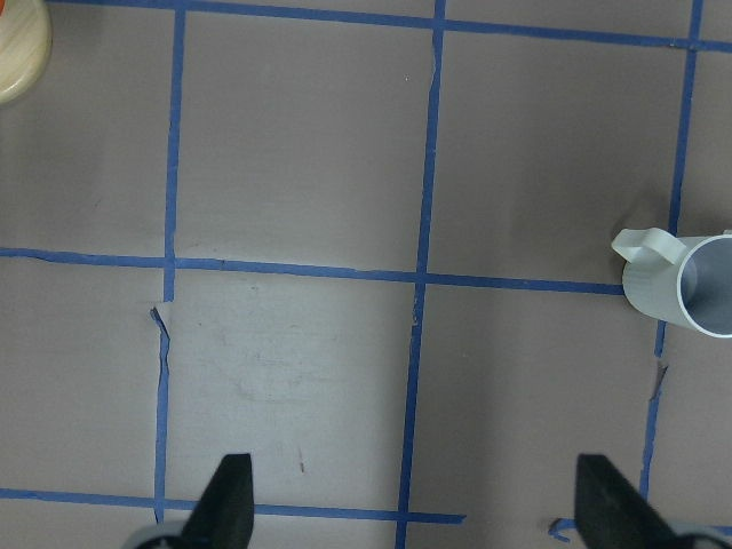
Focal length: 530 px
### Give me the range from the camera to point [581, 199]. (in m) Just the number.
0.513

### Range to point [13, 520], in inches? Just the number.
20.6

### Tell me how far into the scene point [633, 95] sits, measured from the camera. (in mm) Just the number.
507

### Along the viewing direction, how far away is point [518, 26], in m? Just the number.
0.501

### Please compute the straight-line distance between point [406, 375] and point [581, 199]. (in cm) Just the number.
24.1

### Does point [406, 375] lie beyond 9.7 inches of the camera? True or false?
True.

